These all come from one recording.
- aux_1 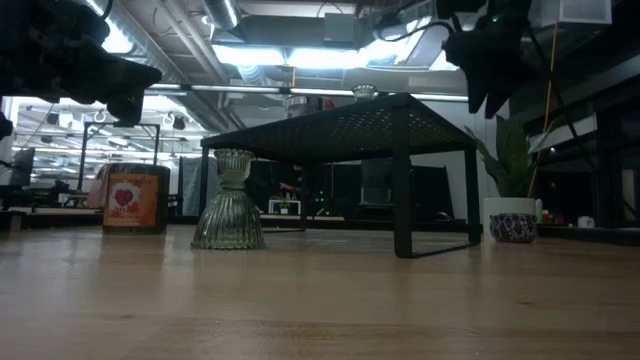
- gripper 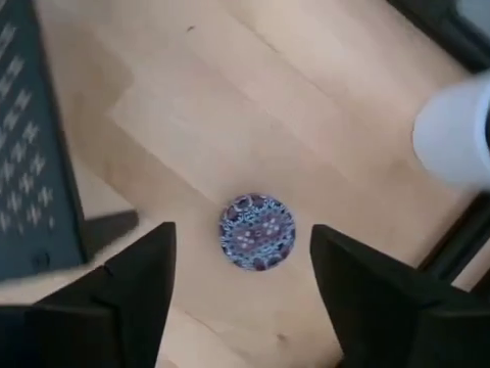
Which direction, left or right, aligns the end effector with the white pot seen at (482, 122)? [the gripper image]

Right.

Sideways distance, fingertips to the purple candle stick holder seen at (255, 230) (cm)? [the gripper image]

2 cm to the right.

